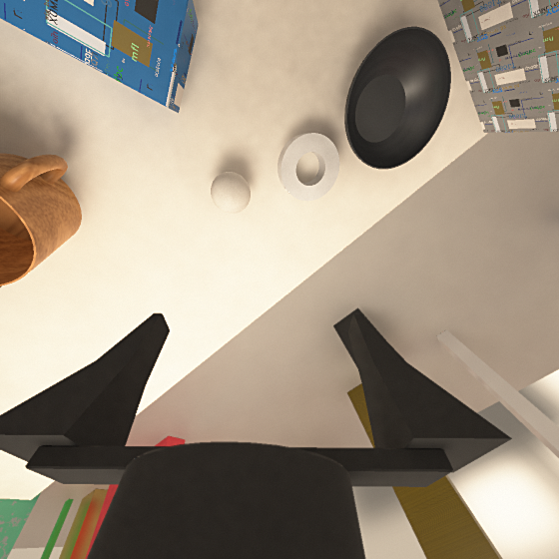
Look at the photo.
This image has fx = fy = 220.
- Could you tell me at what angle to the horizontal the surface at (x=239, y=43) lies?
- About 0°.
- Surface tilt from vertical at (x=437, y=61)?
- About 24°.
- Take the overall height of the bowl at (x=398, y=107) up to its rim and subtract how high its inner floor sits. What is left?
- About 0.029m.
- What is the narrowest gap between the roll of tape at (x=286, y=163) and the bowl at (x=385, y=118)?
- About 0.012m.
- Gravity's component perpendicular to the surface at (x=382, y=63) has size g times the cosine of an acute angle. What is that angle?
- About 41°.
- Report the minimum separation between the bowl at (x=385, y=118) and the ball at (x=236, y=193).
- About 0.105m.
